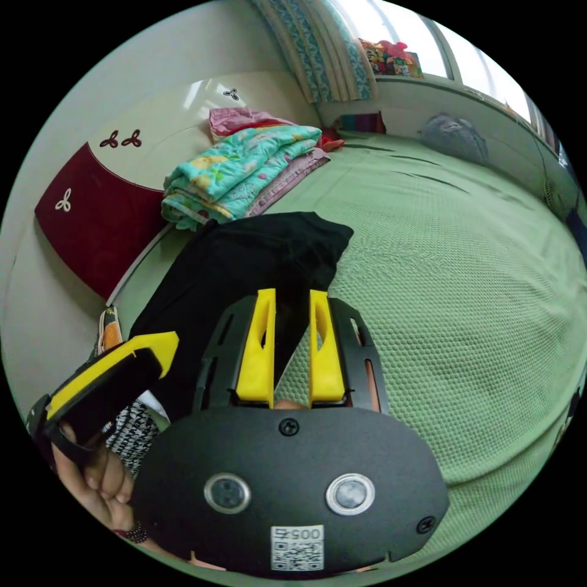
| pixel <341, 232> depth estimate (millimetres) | 246 |
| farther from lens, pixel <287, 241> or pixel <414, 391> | pixel <287, 241> |
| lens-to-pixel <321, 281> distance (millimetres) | 218 |
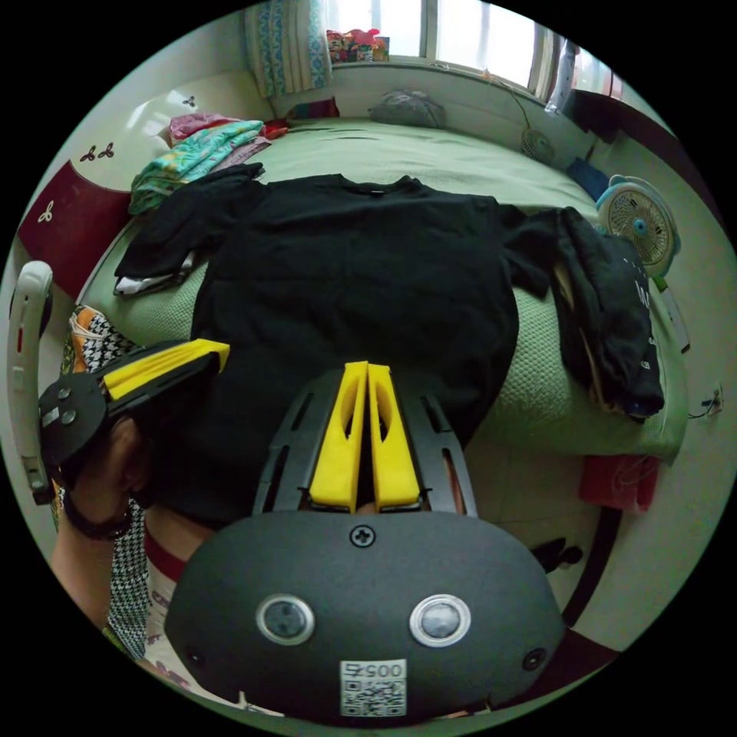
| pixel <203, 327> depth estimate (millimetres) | 269 |
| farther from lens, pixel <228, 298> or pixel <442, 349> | pixel <228, 298> |
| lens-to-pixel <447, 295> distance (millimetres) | 253 |
